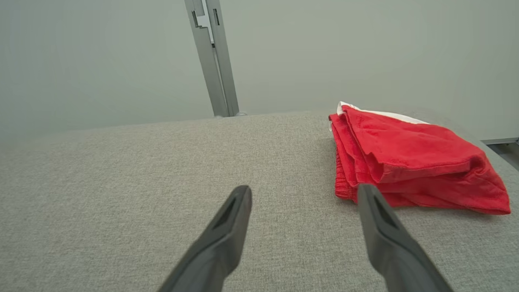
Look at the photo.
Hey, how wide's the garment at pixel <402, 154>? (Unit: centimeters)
It's about 12.9 cm across.

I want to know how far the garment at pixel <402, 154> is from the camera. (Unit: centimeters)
The depth is 23.1 cm.

